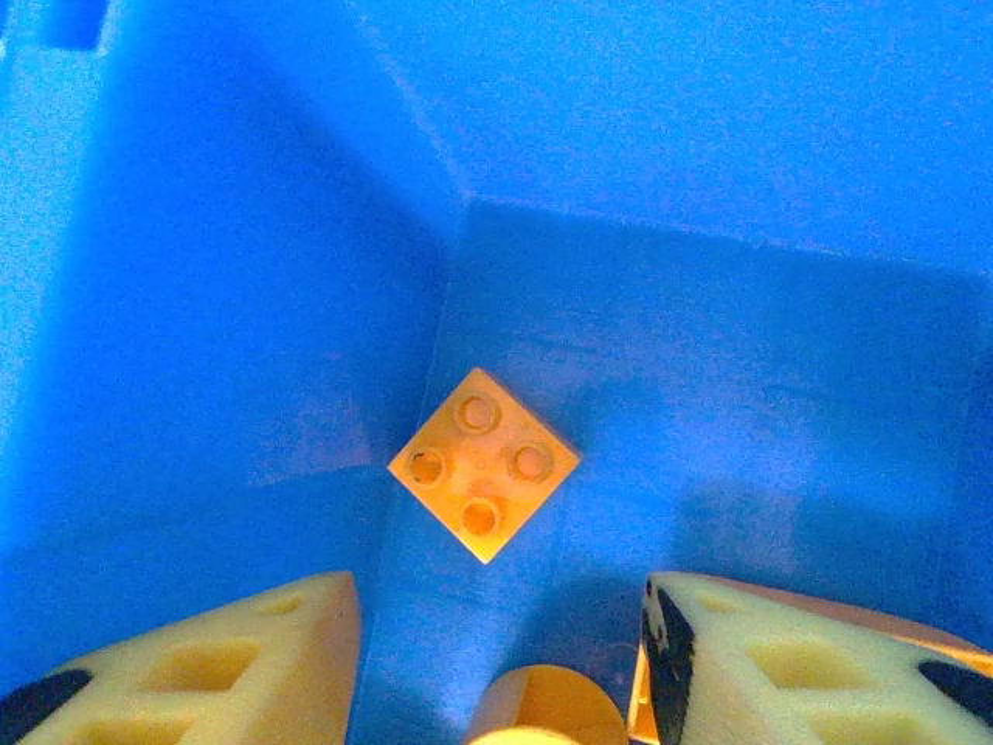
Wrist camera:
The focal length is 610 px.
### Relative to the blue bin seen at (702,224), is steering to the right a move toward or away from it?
toward

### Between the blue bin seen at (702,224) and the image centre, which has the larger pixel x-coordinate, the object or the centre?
the object

